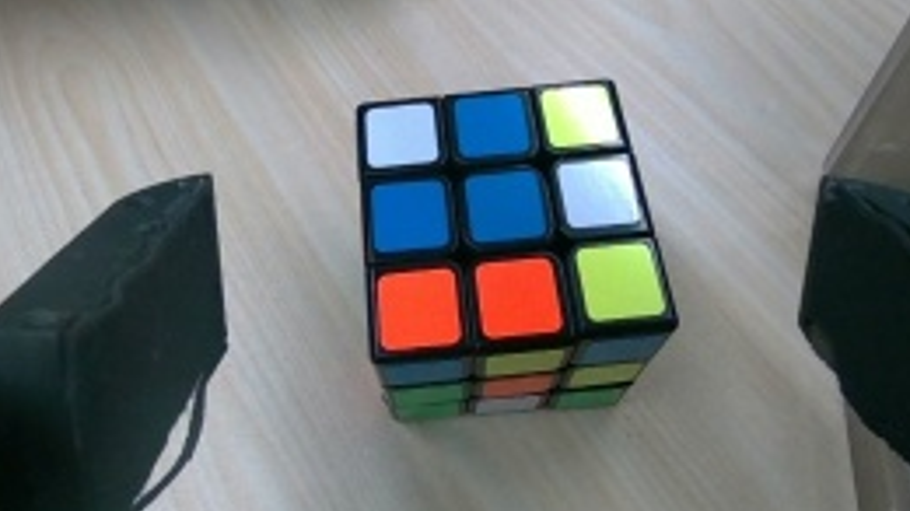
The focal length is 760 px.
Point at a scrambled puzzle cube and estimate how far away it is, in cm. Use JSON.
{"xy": [519, 295], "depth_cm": 14.0}
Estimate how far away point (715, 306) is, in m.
0.197
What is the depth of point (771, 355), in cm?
19.0
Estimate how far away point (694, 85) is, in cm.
23.2
